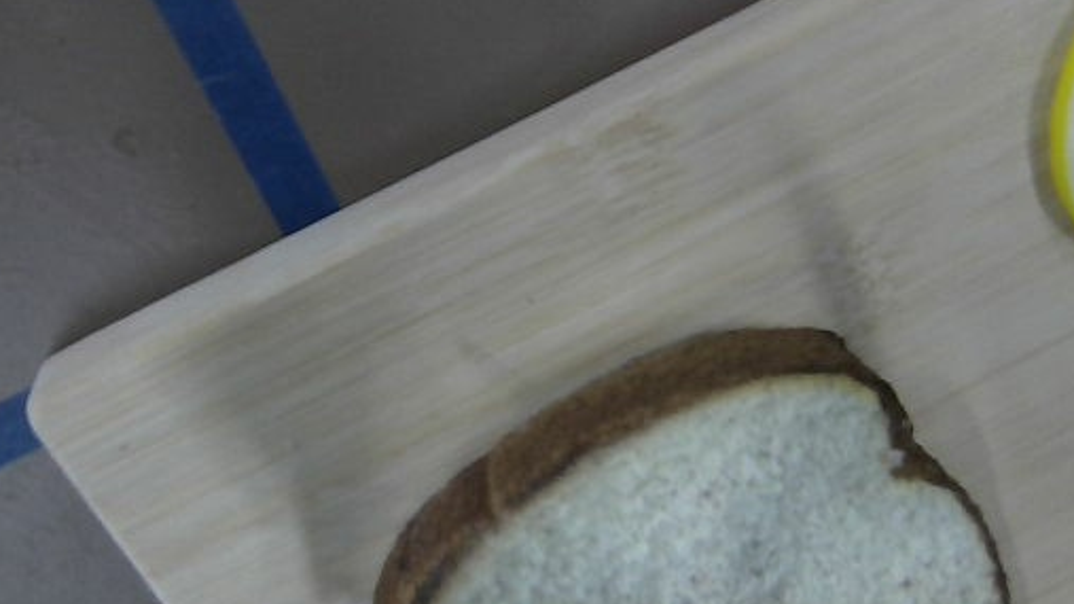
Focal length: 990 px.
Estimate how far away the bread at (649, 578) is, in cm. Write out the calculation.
Real size: about 10.4 cm
Edge pixels: (375, 592), (997, 561)
Size in the image = sqrt((997 - 375)^2 + (592 - 561)^2) = 623 px
Depth = focal length * real size / size in the image = 990 * 10.4 / 623 = 16.5 cm
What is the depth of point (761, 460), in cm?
15.2
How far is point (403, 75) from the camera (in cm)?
14.8
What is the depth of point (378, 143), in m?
0.150
